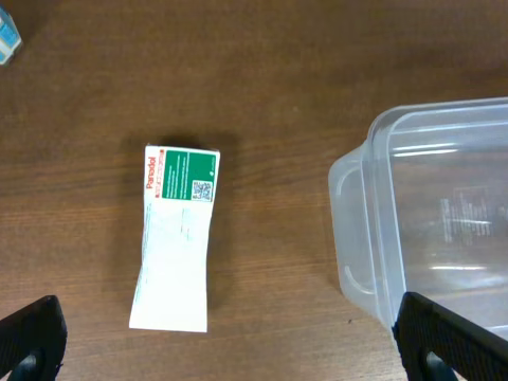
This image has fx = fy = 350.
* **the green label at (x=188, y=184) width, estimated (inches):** 1.3
